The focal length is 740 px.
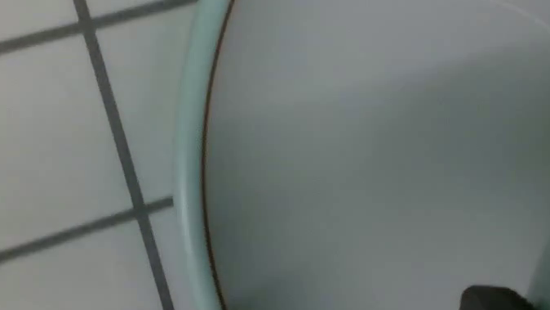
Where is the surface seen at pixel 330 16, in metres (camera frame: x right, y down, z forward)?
(0.011, -0.027, 0.146)

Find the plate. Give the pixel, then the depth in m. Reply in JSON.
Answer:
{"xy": [373, 183], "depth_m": 0.156}

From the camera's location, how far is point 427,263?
163 mm

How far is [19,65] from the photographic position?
141 millimetres

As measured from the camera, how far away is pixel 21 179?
144 mm

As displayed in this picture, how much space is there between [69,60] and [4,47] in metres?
0.012

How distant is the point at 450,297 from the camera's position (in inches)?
6.52

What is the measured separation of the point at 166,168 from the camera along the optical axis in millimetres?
152

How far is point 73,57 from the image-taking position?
0.472ft

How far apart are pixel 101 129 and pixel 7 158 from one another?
1.9cm

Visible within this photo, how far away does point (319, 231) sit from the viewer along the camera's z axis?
0.502 feet

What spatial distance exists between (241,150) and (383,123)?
32mm

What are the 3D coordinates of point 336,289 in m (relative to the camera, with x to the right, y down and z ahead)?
(0.013, 0.028, 0.155)

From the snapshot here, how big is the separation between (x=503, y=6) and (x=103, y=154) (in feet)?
0.293

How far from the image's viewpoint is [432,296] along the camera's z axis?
16.4 cm
